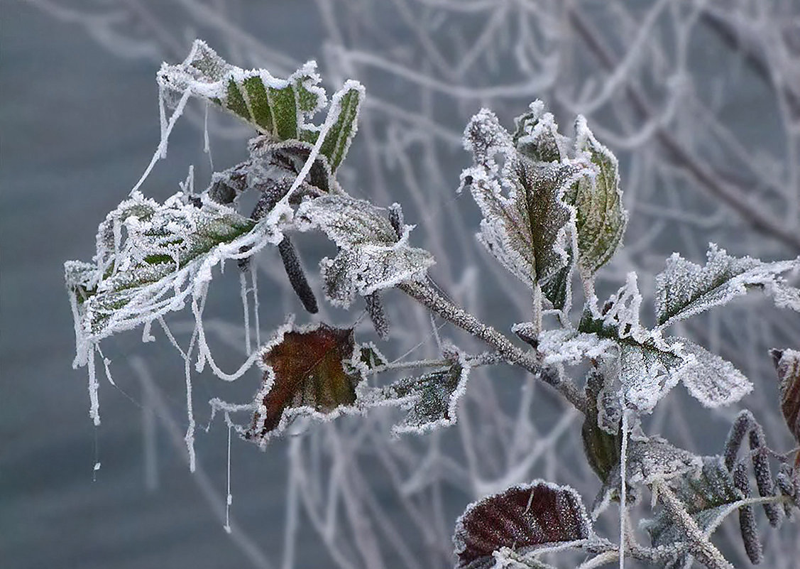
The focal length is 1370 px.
Would you mind estimating how wide the dark maroon leaf seen at (304,376) is?
a) 2.6 centimeters b) 1.6 centimeters
Answer: a
What's the as-the-crow-flies distance from the dark maroon leaf seen at (304,376) to the plant stem seen at (493,340)?
a) 5.5 centimeters b) 27.4 centimeters c) 9.3 centimeters d) 16.0 centimeters
Answer: a
If you measured straight from the drooping catkin seen at (763,473) to the green leaf seen at (270,99) with a ruler, what would you get?
a) 9.1 centimeters b) 74.5 centimeters c) 36.9 centimeters d) 18.3 centimeters
Answer: d
